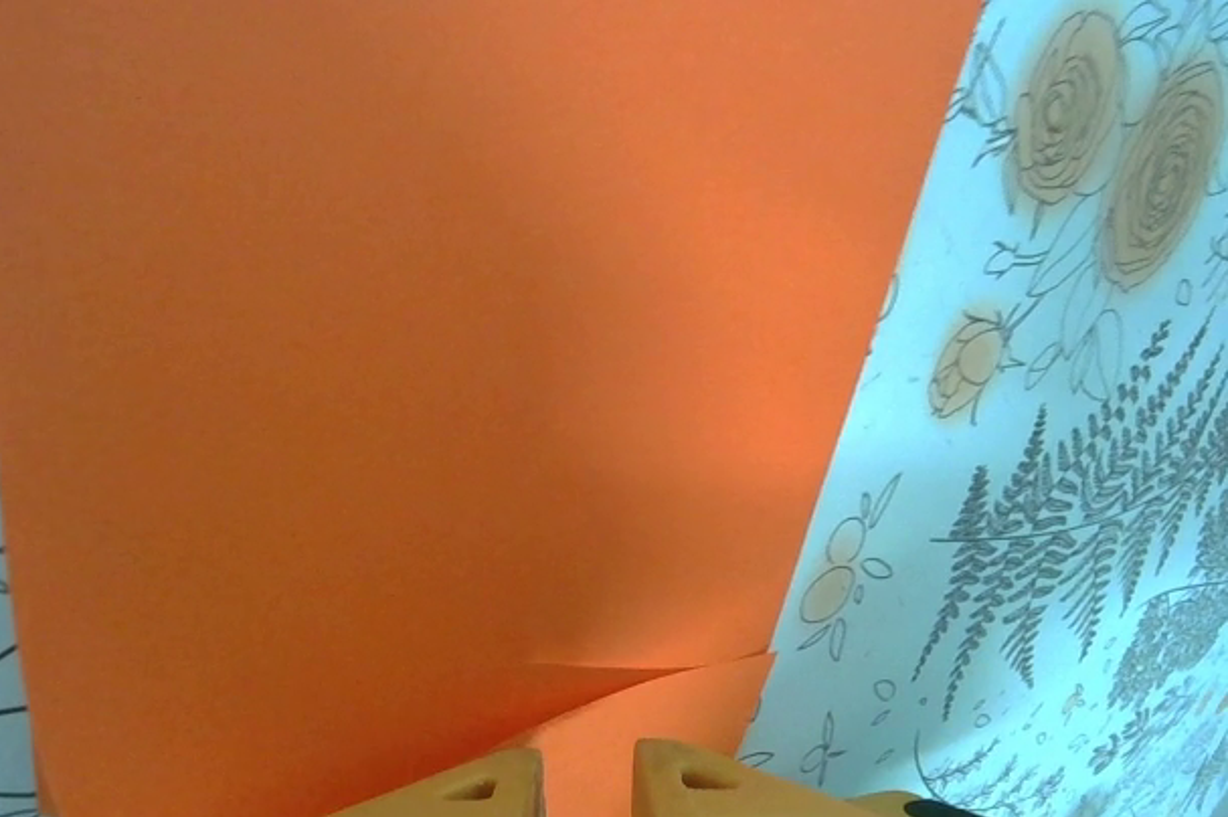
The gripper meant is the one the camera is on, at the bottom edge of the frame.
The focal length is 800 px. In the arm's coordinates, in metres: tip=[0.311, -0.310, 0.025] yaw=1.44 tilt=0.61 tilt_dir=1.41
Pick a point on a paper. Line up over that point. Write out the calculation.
Paper: pixel (440, 365)
Spot straight below the gripper: (537, 726)
Error right in the picture ≈ -0.009 m
Error up in the picture ≈ 0.050 m
Picture right, in the arm's axes = (cos(yaw), sin(yaw)) = (cos(1.44), sin(1.44)) = (0.130, 0.991)
Picture up, in the arm's axes = (-sin(yaw), cos(yaw)) = (-0.991, 0.130)
Move = error right × picture right + error up × picture up = -0.009 × (0.130, 0.991) + 0.050 × (-0.991, 0.130) = (-0.051, -0.002) m
Goal = tip + move = (0.311, -0.310) + (-0.051, -0.002) = (0.260, -0.312) m
Distance to move = √((-0.051)² + (-0.002)²) = 0.051 m
Lined up before moving (within 0.02 m)? 0.051 ≥ 0.02, so no
